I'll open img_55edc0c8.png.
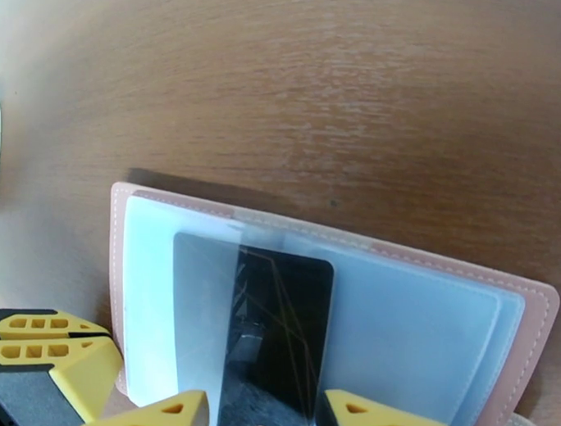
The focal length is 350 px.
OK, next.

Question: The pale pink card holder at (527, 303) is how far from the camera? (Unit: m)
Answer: 0.074 metres

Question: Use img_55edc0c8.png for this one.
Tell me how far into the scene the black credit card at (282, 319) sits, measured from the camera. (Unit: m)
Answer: 0.097 metres

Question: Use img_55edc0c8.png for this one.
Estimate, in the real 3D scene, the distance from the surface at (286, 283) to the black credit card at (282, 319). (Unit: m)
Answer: 0.011 metres

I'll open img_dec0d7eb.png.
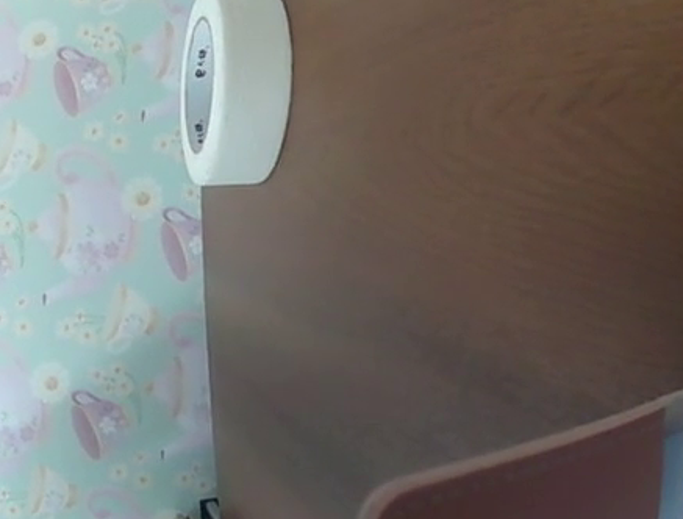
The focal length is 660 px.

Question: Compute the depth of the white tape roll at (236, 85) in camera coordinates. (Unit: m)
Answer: 0.309 metres

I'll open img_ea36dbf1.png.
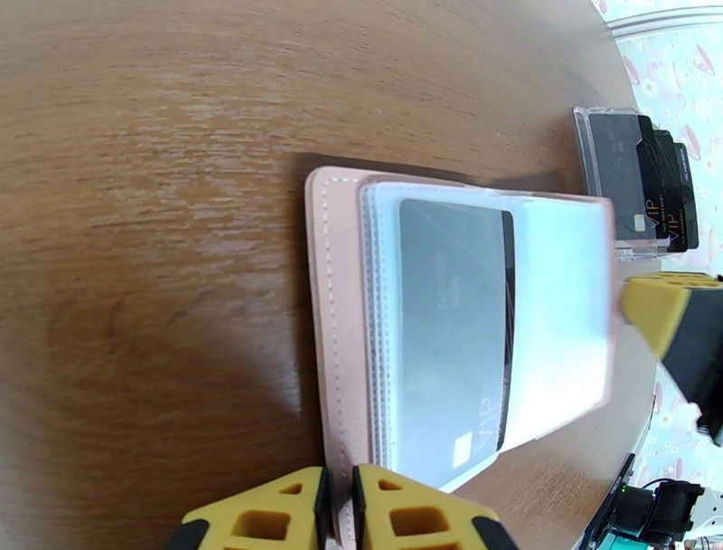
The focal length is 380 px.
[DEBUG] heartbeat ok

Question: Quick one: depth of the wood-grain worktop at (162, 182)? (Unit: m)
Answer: 0.066 metres

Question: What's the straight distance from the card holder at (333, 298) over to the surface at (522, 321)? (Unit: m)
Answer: 0.071 metres

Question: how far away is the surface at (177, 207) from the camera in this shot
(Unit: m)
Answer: 0.068 metres

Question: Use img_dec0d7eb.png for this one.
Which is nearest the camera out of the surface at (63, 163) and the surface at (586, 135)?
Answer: The surface at (586, 135)

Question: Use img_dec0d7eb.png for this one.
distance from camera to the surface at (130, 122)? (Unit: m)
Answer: 0.558 metres

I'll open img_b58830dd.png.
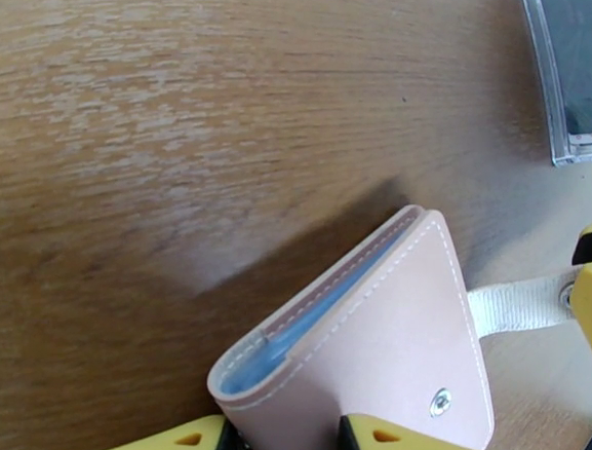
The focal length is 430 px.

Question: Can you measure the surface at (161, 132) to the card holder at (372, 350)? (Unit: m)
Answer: 0.067 metres

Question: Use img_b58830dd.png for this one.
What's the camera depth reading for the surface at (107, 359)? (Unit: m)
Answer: 0.076 metres

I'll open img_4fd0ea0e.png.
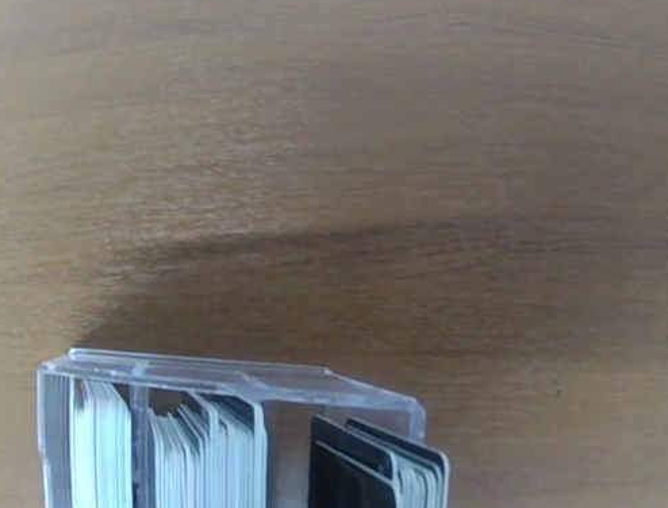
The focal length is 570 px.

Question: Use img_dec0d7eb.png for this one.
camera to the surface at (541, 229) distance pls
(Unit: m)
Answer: 0.161 metres

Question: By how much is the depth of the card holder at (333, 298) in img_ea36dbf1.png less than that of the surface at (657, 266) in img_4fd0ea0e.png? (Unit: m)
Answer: 0.090 metres

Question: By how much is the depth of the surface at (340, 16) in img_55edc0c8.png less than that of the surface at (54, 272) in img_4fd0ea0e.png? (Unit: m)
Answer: 0.093 metres

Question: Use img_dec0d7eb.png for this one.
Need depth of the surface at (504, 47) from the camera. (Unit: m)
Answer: 0.169 metres

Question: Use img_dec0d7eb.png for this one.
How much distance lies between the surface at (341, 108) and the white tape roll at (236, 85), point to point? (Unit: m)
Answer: 0.069 metres

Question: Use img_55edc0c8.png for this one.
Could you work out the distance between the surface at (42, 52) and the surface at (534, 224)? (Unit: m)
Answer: 0.282 metres

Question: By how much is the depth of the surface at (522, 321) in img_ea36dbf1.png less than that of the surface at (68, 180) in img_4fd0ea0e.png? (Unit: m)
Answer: 0.073 metres

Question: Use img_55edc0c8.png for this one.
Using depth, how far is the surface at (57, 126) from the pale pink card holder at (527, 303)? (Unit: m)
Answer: 0.227 metres

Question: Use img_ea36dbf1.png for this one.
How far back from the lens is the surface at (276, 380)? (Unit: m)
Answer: 0.081 metres

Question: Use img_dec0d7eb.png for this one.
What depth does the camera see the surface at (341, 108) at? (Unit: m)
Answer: 0.268 metres

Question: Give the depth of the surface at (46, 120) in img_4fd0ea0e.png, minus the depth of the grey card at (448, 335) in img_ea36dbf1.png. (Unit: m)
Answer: 0.096 metres

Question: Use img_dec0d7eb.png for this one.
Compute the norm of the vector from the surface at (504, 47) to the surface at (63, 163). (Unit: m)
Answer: 0.466 metres

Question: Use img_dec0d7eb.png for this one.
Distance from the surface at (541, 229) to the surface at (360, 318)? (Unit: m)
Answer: 0.114 metres

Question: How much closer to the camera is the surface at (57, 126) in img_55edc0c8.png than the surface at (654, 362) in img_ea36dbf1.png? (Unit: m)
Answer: 0.246 metres

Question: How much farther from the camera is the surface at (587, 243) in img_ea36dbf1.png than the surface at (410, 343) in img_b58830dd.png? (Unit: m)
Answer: 0.030 metres

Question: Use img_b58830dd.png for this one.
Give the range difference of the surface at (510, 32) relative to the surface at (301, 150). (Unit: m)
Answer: 0.059 metres

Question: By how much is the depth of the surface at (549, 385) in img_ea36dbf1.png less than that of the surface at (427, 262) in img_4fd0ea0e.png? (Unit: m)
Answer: 0.048 metres

